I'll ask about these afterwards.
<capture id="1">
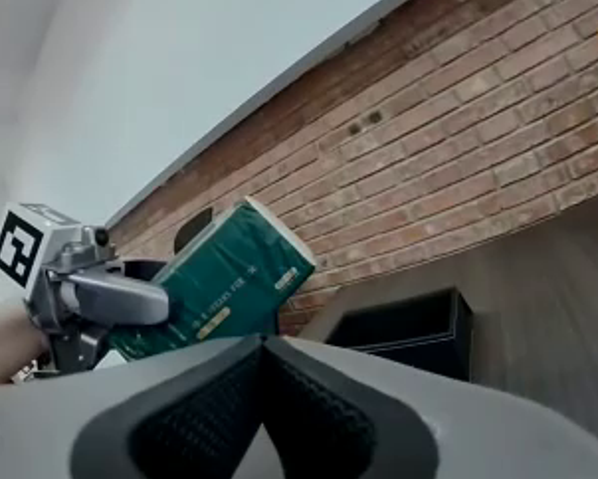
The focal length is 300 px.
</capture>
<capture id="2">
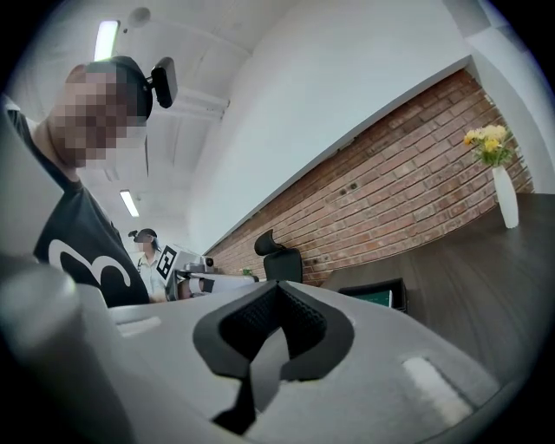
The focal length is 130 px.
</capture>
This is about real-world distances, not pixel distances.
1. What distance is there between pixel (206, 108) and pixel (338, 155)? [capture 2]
1552 millimetres
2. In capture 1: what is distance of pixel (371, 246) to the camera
913 millimetres
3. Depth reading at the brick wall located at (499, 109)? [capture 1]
633 millimetres
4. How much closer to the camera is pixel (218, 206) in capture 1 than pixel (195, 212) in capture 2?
1406 millimetres
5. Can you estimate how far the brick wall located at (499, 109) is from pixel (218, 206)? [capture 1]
1013 millimetres
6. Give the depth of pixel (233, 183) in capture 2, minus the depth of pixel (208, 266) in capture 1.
1088 millimetres
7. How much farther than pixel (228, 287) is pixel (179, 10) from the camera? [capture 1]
634 millimetres
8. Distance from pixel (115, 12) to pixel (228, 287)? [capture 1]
1554 millimetres
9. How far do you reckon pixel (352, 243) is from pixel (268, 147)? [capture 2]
857 millimetres
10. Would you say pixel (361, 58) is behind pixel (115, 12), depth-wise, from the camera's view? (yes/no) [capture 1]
no
